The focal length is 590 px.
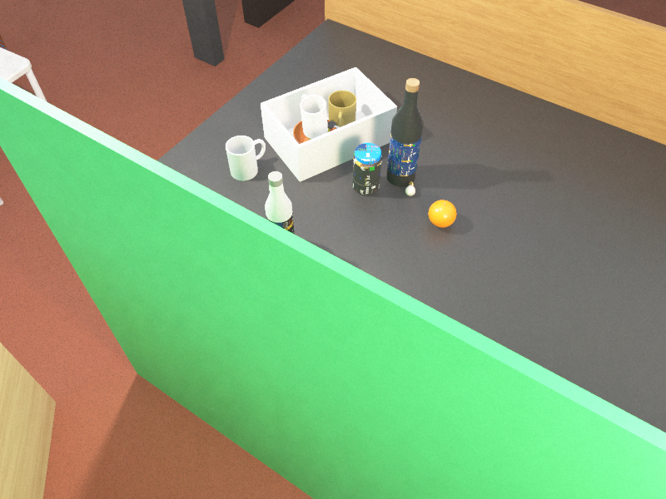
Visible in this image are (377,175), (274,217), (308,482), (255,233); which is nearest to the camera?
(255,233)

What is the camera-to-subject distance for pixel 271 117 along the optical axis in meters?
1.53

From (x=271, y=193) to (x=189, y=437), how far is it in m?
1.01

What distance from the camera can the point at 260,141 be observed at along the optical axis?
1.54m

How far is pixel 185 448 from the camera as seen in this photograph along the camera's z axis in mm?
1878

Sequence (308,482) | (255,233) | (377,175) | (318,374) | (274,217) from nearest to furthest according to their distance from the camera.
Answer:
(255,233)
(318,374)
(274,217)
(377,175)
(308,482)

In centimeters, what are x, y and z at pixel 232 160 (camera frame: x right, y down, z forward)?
(-25.5, -22.6, 150.9)

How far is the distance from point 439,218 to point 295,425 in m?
0.59

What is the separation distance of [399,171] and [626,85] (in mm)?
671

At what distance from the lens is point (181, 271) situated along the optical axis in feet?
3.59

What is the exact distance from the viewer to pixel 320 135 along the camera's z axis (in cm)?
155.3

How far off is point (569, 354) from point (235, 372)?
2.392 feet

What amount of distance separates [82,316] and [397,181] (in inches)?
52.18

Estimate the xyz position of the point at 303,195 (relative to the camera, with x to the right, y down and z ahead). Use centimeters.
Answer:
(-7.6, -13.8, 152.7)

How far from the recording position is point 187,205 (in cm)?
88.4

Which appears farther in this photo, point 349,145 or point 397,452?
point 349,145

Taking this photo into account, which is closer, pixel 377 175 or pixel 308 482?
pixel 377 175

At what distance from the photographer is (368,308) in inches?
30.88

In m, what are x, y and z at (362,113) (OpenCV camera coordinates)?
(0.086, -0.394, 1.718)

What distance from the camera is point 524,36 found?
1659mm

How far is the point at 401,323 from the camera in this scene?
76.1 cm

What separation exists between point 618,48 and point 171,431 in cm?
172.0
